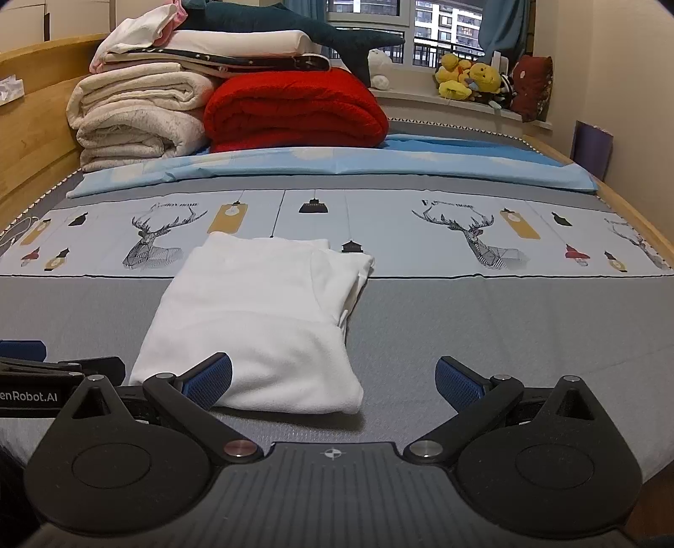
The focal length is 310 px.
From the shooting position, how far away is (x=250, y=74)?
0.820 metres

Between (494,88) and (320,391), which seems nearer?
(320,391)

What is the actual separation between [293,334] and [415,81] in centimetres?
211.8

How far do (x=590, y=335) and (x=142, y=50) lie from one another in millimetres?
1387

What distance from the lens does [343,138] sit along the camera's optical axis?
2.948 feet

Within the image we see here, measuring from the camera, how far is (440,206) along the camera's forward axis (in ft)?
2.085

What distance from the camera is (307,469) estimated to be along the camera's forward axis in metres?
0.052

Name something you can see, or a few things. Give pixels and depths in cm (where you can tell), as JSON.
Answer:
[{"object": "wooden headboard", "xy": [25, 127]}, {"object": "red blanket", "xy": [295, 110], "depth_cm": 81.9}, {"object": "bed", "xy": [506, 329], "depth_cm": 36.9}]

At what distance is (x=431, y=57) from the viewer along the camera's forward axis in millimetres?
1761

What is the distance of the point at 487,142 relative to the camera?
3.462 ft

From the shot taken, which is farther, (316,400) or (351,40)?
(351,40)

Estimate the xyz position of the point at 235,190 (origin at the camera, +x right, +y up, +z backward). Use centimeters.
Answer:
(-22.8, 21.5, -68.9)

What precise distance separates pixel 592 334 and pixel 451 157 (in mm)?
671

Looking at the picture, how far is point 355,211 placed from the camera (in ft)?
1.994

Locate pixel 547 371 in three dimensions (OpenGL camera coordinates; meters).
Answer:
(0.262, -0.108, -0.311)

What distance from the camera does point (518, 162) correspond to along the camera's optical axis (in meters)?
0.855

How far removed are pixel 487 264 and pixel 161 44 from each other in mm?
1186

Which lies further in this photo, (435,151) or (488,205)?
(435,151)
